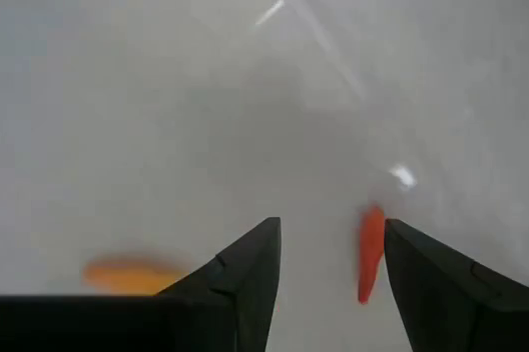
Measured at the fingertips, my distance to the orange chilli near (123, 275) is 15.2 cm.
Compared with the jaws, the red chilli near (370, 254) is off to the right.
Along where the gripper points, the separation between its tips and the red chilli near (370, 254) is 8.2 cm.
